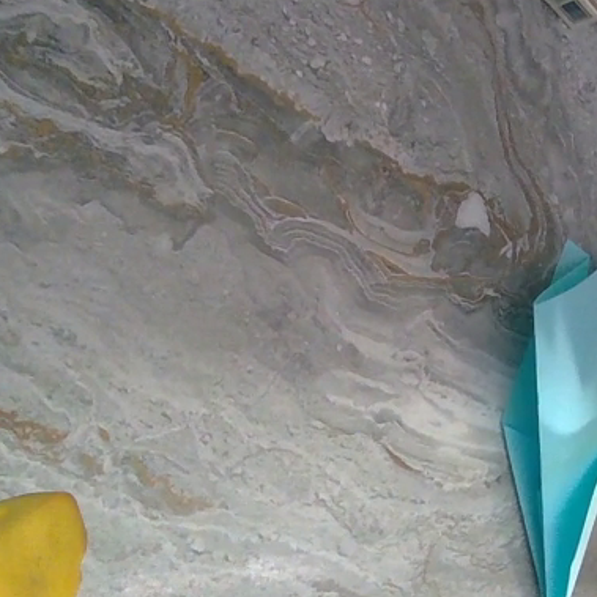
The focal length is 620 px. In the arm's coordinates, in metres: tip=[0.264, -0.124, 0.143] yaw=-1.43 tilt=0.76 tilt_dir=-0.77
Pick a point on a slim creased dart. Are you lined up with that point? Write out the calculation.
Slim creased dart: pixel (571, 418)
Going straight down, the gripper lands at: (146, 396)
Gap right in the picture ≈ 0.194 m
Gap up in the picture ≈ -0.028 m
Picture right, in the arm's axes = (cos(yaw), sin(yaw)) = (cos(-1.43), sin(-1.43)) = (0.140, -0.990)
Picture up, in the arm's axes = (-sin(yaw), cos(yaw)) = (0.990, 0.140)
Move = gap right × picture right + gap up × picture up = 0.194 × (0.140, -0.990) + (-0.028) × (0.990, 0.140) = (-0.001, -0.196) m
Target = tip + move = (0.264, -0.124) + (-0.001, -0.196) = (0.263, -0.320) m
Distance to move = √((-0.001)² + (-0.196)²) = 0.196 m
Lined up (within 0.02 m)? 0.196 ≥ 0.02, so no
